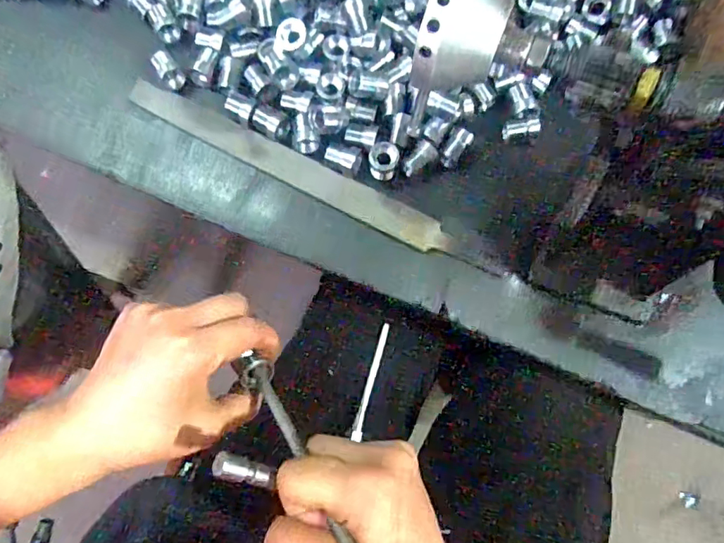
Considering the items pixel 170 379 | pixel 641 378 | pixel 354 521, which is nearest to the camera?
pixel 354 521

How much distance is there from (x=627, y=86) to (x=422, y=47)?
0.238 m

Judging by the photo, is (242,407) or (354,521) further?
(242,407)

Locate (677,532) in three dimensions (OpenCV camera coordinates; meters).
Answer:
(0.559, 0.464, 0.936)

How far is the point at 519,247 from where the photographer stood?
36.5cm

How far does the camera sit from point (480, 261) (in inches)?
14.29

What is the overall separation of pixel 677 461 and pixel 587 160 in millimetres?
813

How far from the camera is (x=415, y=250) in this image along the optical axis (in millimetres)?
365

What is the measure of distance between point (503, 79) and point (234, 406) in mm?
286

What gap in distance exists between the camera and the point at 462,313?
14.31 inches

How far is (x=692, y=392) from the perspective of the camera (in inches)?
13.67

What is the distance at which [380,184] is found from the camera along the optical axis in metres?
0.374

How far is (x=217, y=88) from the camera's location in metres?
0.387

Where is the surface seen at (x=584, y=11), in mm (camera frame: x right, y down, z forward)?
(164, -192, 389)

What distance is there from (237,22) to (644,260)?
33.3 centimetres

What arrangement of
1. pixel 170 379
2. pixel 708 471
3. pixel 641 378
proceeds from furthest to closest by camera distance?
pixel 708 471
pixel 641 378
pixel 170 379

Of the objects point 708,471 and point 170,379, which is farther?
point 708,471

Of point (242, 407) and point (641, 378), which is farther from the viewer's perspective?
point (641, 378)

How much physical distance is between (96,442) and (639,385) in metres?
0.331

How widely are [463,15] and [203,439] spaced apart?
0.782ft

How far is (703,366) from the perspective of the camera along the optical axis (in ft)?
1.135

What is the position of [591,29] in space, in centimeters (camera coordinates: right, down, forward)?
(17.0, -17.9, 38.9)

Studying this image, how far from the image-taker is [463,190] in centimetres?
36.8
